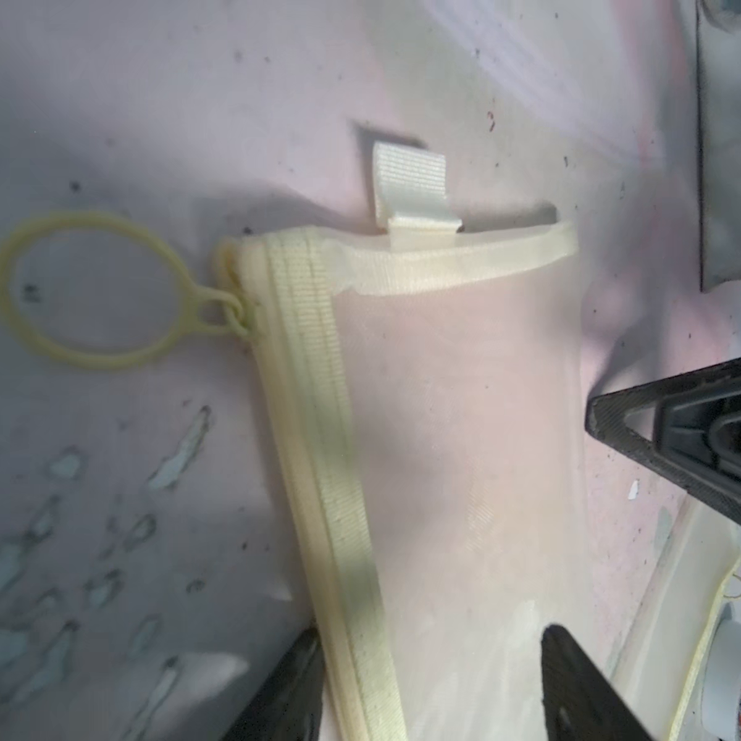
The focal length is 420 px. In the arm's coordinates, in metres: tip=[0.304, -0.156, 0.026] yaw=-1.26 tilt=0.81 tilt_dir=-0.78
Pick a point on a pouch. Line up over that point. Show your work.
Pouch: pixel (462, 416)
Spot straight below the gripper: (382, 596)
Gap right in the image ≈ 0.029 m
Gap up in the image ≈ 0.041 m
Image right, in the arm's axes = (cos(yaw), sin(yaw)) = (cos(-1.26), sin(-1.26)) = (0.306, -0.952)
Image up, in the arm's axes = (-sin(yaw), cos(yaw)) = (0.952, 0.306)
Move = gap right · image right + gap up · image up = 0.029 · (0.306, -0.952) + 0.041 · (0.952, 0.306) = (0.048, -0.015) m
New position = tip + move = (0.304, -0.156) + (0.048, -0.015) = (0.352, -0.171) m
Length of the move = √(0.048² + (-0.015)²) = 0.050 m
Lined up already (within 0.02 m)? 0.050 ≥ 0.02, so no
